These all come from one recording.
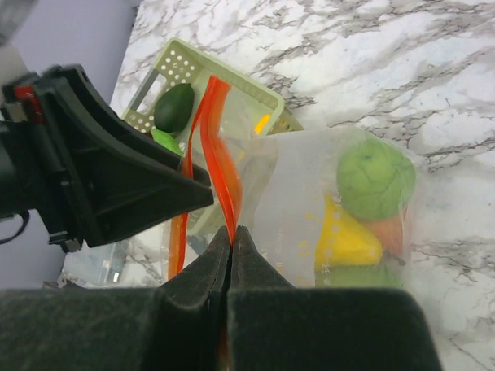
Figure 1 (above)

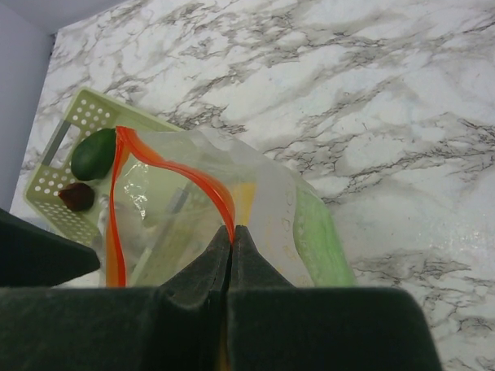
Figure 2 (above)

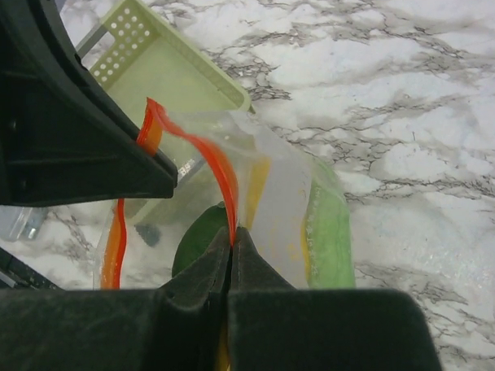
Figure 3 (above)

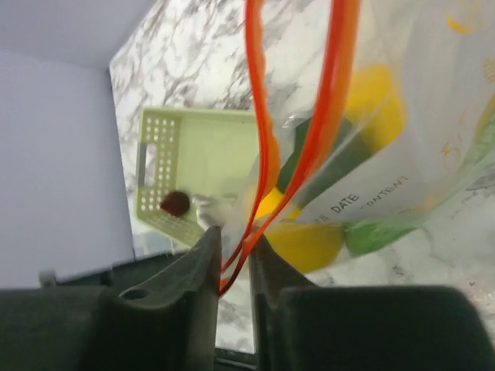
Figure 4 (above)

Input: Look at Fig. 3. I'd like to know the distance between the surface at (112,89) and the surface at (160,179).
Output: 43.8 centimetres
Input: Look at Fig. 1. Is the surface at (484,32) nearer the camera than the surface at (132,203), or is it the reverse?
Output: the surface at (132,203)
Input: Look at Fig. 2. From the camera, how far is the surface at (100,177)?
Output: 54.0 centimetres
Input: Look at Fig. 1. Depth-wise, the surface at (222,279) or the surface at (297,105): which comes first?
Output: the surface at (222,279)
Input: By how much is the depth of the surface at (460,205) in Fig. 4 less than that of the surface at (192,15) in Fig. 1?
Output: 36.4 centimetres
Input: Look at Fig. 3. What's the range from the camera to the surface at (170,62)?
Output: 51.8 centimetres
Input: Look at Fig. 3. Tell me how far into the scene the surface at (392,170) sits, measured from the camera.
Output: 36.7 centimetres
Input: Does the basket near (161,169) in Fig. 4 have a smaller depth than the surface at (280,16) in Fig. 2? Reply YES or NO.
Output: NO
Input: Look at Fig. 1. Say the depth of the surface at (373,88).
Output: 40.3 centimetres
